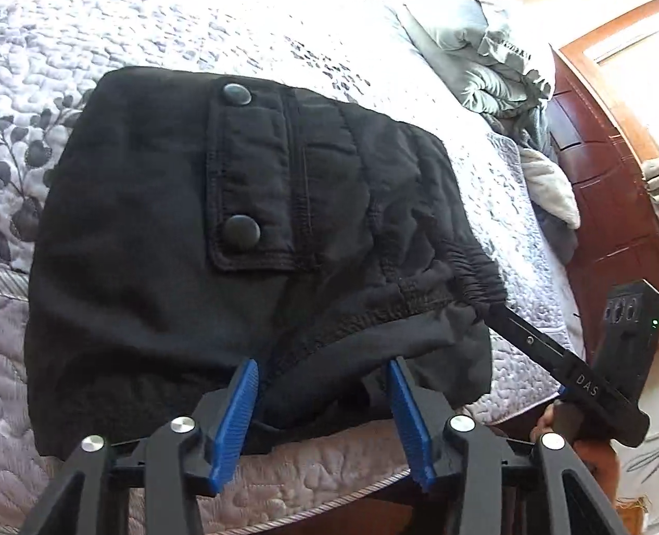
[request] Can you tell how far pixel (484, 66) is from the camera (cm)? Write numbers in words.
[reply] ninety-one centimetres
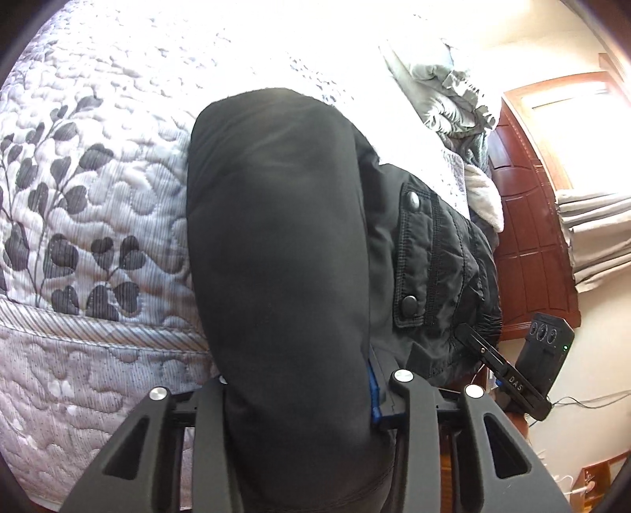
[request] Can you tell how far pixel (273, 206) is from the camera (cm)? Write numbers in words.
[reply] nine centimetres
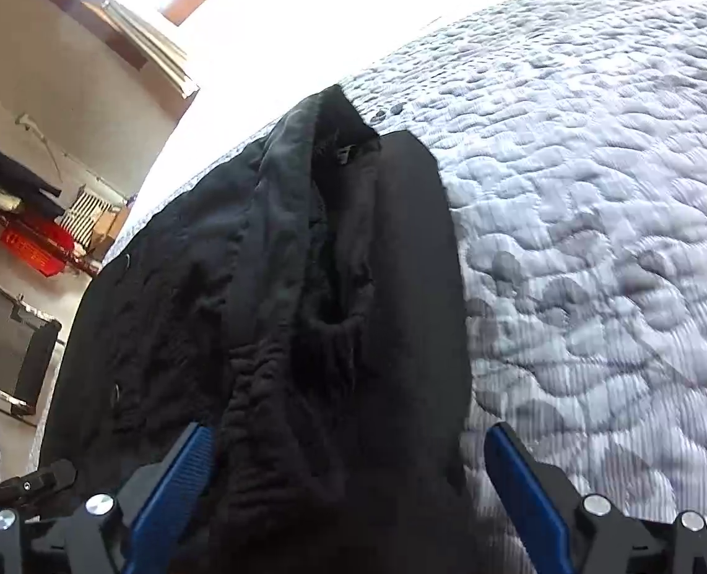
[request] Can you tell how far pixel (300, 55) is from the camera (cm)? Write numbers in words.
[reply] seventy-three centimetres
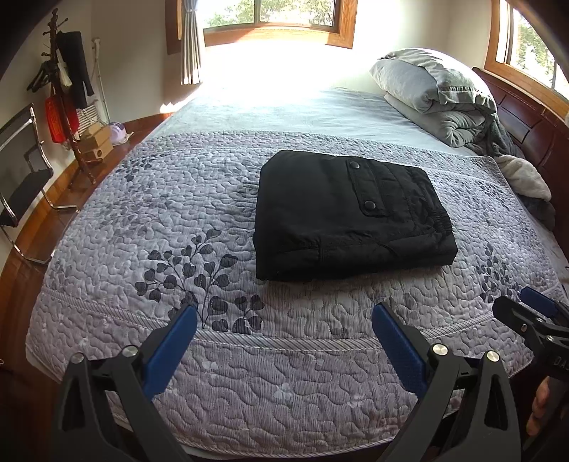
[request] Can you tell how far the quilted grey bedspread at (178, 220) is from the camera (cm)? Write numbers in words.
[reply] thirty-seven centimetres
